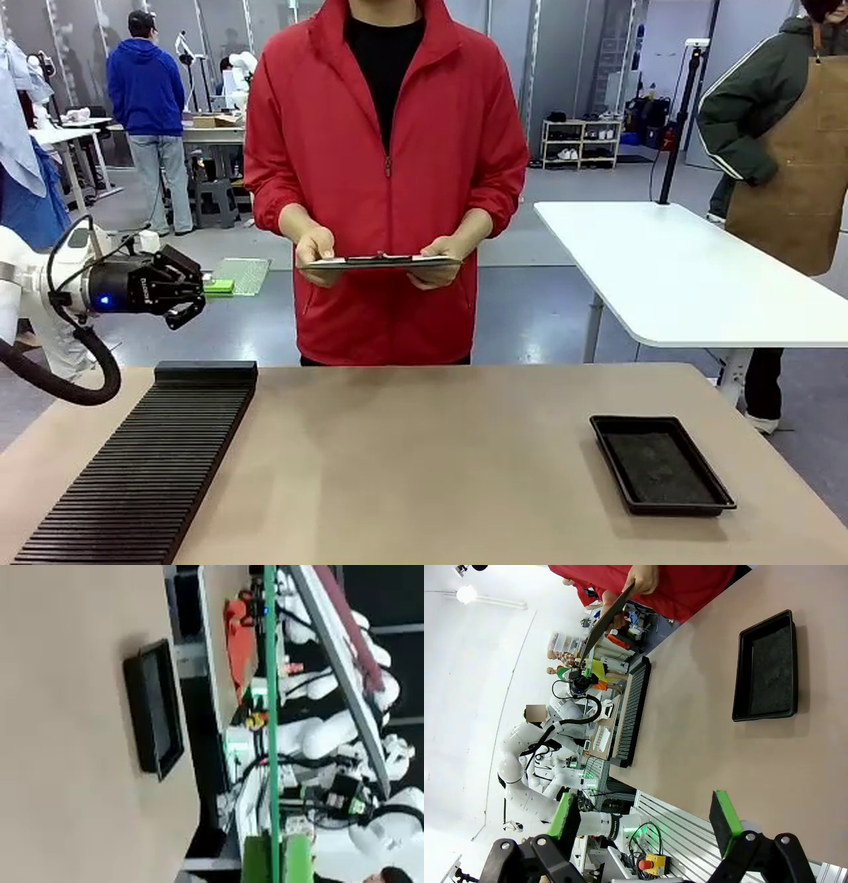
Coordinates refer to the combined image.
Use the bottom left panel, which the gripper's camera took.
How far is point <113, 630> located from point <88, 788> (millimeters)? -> 220 mm
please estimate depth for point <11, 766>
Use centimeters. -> 45.2 cm
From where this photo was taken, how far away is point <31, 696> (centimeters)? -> 49.4 cm
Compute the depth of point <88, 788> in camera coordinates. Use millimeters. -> 593 mm
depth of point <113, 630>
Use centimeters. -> 70.0 cm
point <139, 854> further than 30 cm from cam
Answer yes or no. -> yes
